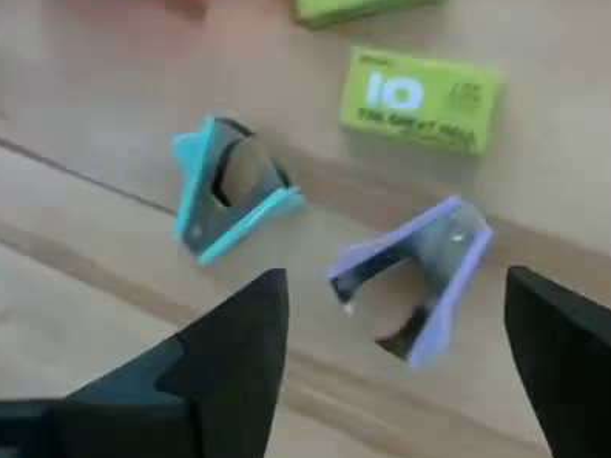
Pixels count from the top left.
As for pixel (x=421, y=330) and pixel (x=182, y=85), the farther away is pixel (x=182, y=85).
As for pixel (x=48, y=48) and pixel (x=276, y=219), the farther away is pixel (x=48, y=48).
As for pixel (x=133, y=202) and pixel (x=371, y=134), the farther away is pixel (x=133, y=202).
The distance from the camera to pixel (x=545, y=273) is 166 millimeters.
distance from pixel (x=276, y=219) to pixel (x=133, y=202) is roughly 68 millimeters
